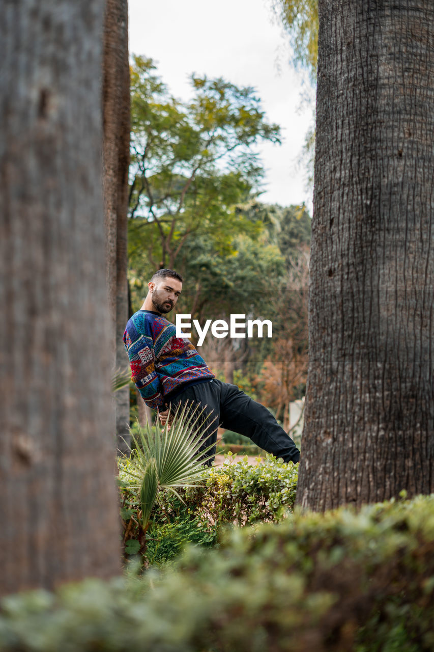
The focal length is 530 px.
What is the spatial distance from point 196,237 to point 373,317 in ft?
58.6

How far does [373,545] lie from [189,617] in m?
0.67

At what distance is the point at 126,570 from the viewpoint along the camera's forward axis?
2777 millimetres

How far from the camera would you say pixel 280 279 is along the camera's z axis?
872 inches

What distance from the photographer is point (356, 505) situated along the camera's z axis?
235 centimetres

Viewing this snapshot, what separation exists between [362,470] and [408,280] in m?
0.90

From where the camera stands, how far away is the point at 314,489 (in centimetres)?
247

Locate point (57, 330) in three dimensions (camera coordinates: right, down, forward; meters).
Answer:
(-0.42, 0.01, 1.39)

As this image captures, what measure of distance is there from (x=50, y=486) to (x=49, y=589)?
0.84ft

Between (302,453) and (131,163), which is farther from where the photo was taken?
(131,163)

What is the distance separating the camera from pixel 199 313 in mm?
21641

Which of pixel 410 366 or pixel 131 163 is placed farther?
pixel 131 163

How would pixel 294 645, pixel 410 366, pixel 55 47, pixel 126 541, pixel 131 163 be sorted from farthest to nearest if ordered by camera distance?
1. pixel 131 163
2. pixel 126 541
3. pixel 410 366
4. pixel 55 47
5. pixel 294 645

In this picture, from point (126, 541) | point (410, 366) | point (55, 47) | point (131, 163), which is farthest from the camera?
point (131, 163)

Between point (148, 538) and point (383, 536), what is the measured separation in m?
2.22

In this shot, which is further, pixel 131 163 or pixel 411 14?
pixel 131 163

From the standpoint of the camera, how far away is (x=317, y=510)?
2.43m

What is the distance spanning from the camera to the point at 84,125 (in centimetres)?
149

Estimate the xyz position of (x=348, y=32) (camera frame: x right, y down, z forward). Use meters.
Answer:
(0.69, -1.53, 2.77)

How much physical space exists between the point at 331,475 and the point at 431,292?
0.98 m

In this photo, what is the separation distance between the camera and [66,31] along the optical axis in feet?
4.80

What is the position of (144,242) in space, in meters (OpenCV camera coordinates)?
(-1.87, -2.15, 13.68)

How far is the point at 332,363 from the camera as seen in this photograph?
2.53 meters
